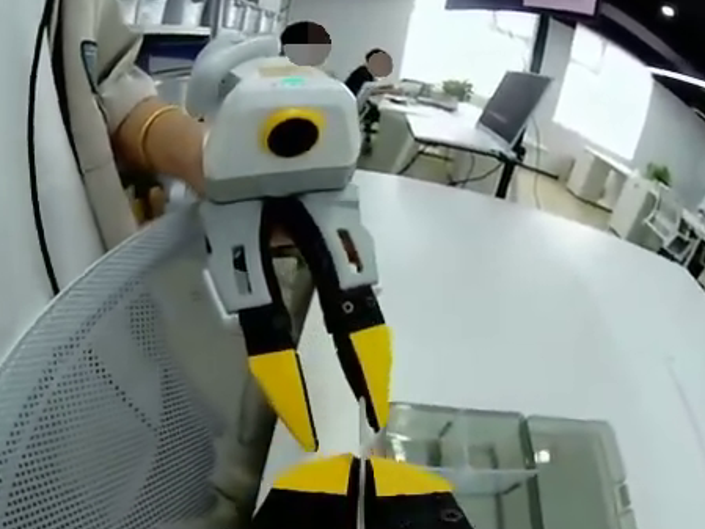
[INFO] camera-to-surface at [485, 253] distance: 52 centimeters
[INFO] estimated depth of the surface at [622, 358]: 34 centimeters
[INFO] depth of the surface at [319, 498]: 7 centimeters
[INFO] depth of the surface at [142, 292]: 19 centimeters
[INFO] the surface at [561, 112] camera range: 370 centimeters
